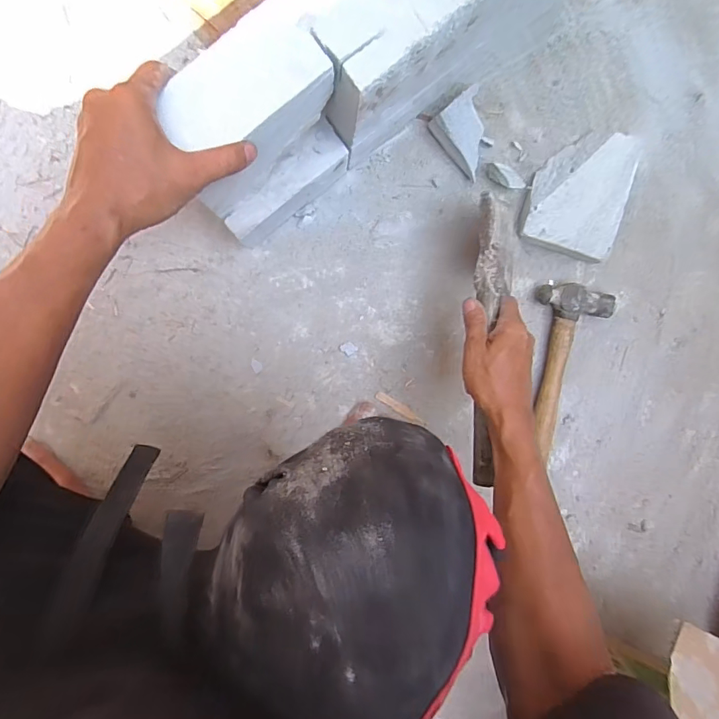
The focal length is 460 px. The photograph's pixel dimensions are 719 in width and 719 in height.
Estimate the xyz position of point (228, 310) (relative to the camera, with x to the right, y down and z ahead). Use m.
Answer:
(-0.166, -0.061, 0.576)

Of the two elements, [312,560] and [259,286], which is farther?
[259,286]

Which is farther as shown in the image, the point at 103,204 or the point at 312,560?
the point at 103,204

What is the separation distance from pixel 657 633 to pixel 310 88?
807 millimetres

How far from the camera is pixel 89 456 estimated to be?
1.869ft

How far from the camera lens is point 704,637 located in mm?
494

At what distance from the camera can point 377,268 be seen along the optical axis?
58.7 centimetres

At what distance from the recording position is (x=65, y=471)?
1.862 ft

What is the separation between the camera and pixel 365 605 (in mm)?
176

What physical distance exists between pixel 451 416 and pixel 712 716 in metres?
0.39

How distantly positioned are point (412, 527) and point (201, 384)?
45.2cm

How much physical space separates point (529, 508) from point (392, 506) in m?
0.26

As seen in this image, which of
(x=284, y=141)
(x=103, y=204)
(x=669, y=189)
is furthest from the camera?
(x=669, y=189)

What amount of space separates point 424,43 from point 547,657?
50.5 centimetres

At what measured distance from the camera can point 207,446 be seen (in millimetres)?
577

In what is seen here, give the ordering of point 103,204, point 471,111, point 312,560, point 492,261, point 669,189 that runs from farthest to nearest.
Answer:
point 669,189 → point 471,111 → point 492,261 → point 103,204 → point 312,560

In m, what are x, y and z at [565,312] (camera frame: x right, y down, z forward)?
(0.263, -0.061, 0.584)

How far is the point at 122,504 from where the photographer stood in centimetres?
36.9

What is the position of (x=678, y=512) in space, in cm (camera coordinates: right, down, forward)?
(45.1, 21.6, 64.5)

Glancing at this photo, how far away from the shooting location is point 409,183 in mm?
575

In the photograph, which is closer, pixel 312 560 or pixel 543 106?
pixel 312 560

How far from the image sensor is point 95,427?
1.841ft

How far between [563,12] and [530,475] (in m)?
0.56
